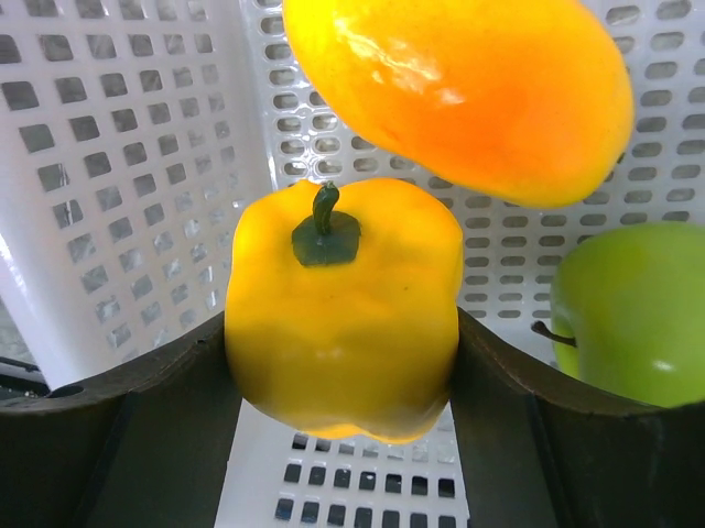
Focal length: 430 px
Prompt: Is the distance from the camera to point 541,425 smaller than the distance from the camera to point 509,72?
Response: yep

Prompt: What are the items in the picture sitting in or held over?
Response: A white plastic basket with holes

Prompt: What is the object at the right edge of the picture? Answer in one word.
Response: Apple

Prompt: What's the depth to point 682,163? Give it in centimetres. Leave out the unit.
Response: 16.7

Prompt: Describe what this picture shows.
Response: A dark gripper holds a yellow bell pepper over a white perforated basket, with a yellow-orange mango-like fruit and a green apple nearby.

Prompt: What's the z-distance of the point at 343,331 from the camera? Give it in centimetres. Leave out the unit.
Response: 10.3

